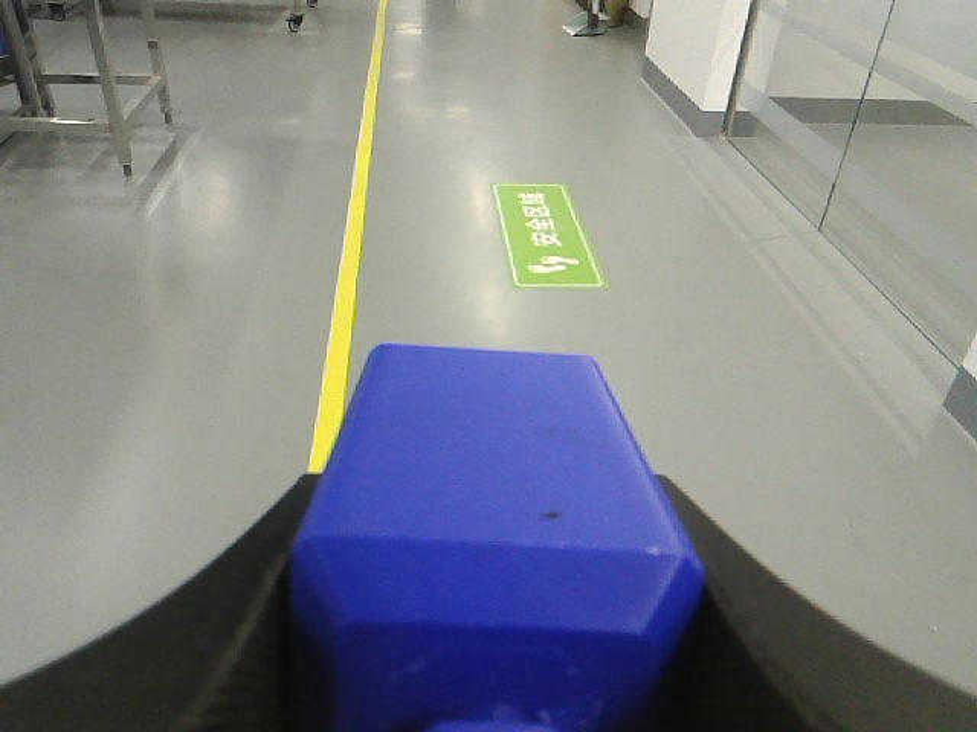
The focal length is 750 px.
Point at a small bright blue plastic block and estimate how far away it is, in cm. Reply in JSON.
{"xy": [496, 565], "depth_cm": 8.7}
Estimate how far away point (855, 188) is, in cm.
237.2
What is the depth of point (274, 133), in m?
3.090
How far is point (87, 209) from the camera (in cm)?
243.2
